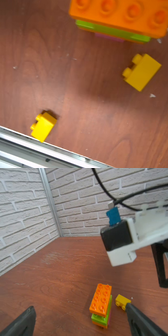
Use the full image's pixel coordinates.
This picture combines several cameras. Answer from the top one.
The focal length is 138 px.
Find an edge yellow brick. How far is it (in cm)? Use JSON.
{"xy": [43, 127], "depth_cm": 17.9}
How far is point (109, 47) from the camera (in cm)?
15.6
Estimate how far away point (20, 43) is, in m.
0.170
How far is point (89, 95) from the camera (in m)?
0.173
